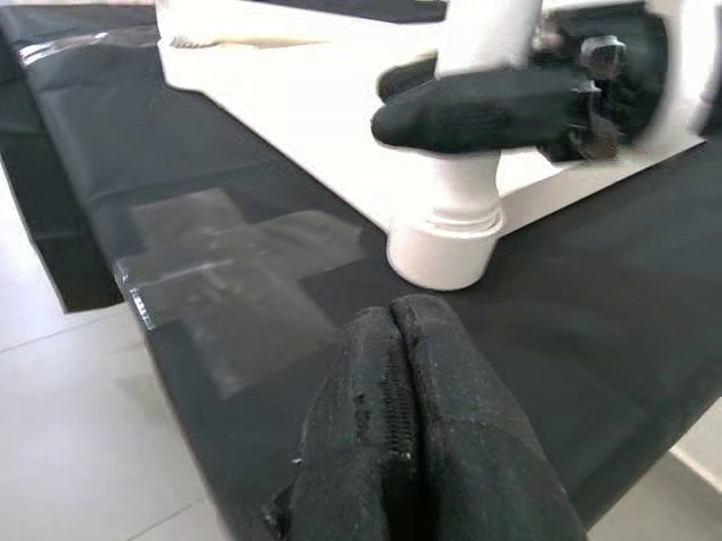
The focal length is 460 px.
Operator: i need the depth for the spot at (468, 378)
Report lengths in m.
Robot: Seen from the camera, the spot at (468, 378) lies at a depth of 0.067 meters.
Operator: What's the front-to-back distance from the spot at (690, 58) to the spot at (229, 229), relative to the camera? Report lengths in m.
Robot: In this image, the spot at (229, 229) is behind the spot at (690, 58) by roughly 0.104 meters.
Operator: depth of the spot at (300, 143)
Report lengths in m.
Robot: The distance from the camera to the spot at (300, 143) is 0.316 meters.
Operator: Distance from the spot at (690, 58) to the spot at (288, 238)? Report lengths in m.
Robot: The distance from the spot at (288, 238) to the spot at (690, 58) is 0.191 meters.
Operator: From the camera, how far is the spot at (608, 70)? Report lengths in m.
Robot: The z-distance from the camera to the spot at (608, 70) is 0.157 meters.
